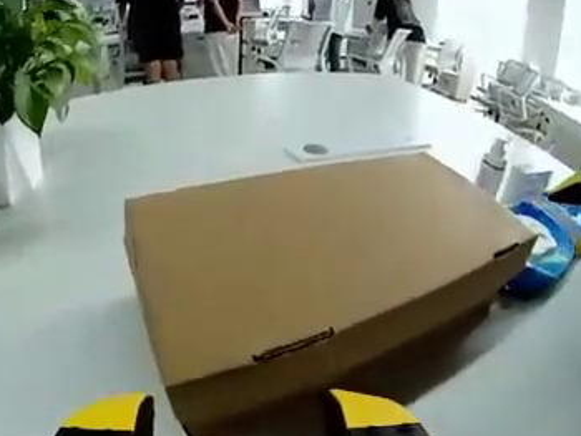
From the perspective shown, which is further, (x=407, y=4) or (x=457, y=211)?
(x=407, y=4)

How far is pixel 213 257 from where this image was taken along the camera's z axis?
0.636 ft

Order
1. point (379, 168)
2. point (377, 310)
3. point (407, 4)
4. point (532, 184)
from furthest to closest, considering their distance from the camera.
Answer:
point (407, 4) > point (532, 184) > point (379, 168) > point (377, 310)

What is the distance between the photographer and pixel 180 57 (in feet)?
8.30

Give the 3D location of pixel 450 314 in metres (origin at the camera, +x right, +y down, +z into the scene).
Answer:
(0.113, 0.064, 0.219)

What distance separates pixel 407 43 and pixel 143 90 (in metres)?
3.34

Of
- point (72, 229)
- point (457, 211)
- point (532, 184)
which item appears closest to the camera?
point (457, 211)

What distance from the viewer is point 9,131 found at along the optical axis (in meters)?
0.32

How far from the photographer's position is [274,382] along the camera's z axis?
159mm

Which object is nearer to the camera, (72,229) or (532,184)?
(72,229)

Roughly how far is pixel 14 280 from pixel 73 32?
13.98 inches

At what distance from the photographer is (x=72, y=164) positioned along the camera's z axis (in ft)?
1.56

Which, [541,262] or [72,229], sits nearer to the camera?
[541,262]

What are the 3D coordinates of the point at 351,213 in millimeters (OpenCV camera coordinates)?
(42, -4, 242)

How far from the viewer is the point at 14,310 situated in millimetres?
238

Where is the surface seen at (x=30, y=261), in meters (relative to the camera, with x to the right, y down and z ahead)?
(-0.271, 0.042, 0.293)

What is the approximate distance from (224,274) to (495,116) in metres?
4.11

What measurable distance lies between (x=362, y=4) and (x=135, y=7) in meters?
5.38

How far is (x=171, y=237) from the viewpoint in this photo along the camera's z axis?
20.4cm

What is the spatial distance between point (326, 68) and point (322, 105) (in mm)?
2369

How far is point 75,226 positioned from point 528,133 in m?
4.13

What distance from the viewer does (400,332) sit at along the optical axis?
0.635 feet

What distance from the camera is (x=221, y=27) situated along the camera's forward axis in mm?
2499
